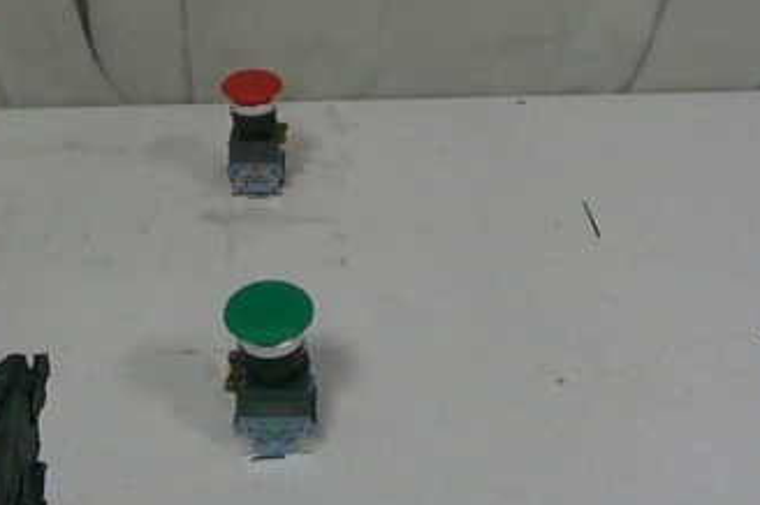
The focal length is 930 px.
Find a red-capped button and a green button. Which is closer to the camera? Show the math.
Red-capped button: at (249, 89), depth ≈ 56.6 cm
Green button: at (269, 313), depth ≈ 38.2 cm
Depths: 38.2 < 56.6
Answer: green button
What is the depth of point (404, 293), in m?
0.512
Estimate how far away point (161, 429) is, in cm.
43.3
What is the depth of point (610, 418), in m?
0.432
